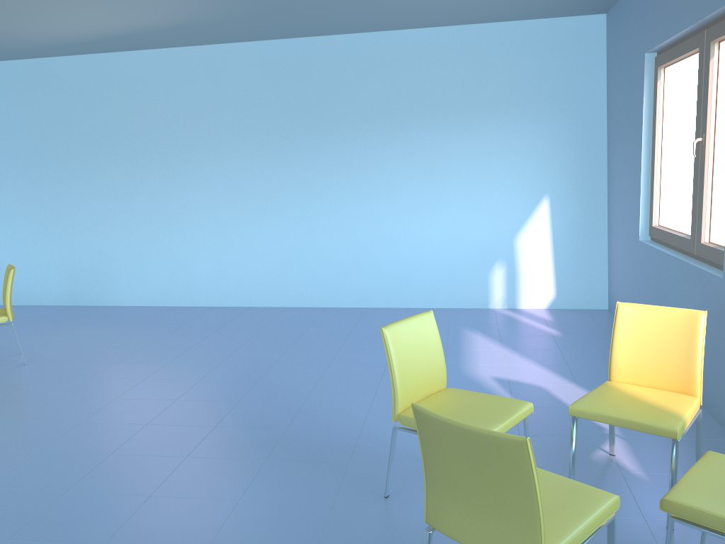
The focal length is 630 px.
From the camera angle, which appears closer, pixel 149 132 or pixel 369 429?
pixel 369 429

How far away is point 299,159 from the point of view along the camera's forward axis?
5831mm

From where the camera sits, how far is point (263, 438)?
312 centimetres

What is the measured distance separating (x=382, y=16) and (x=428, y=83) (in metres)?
0.77

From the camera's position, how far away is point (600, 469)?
8.75ft

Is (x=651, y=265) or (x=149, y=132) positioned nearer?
(x=651, y=265)

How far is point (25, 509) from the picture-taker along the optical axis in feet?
8.36

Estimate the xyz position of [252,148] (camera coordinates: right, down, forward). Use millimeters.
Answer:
(-1035, -1161, 5900)

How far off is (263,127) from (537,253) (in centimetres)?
276

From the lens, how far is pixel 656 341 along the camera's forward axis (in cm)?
255

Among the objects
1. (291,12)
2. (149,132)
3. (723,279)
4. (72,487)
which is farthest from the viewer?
(149,132)

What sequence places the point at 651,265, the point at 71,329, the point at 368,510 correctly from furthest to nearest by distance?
1. the point at 71,329
2. the point at 651,265
3. the point at 368,510

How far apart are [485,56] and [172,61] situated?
2.94m

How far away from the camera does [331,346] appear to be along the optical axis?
15.4 ft

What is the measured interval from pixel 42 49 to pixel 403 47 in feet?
11.0

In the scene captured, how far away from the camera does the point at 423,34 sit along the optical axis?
5.60 m

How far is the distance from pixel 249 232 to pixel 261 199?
1.13ft

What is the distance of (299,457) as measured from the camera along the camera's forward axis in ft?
9.53

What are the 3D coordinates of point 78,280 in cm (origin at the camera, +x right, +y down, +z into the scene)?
(-295, 8, 651)

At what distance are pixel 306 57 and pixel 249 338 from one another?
2.66m

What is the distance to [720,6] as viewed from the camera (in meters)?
2.98

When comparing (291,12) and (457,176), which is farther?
(457,176)

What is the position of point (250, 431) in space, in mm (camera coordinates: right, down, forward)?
(-574, 817, 3211)
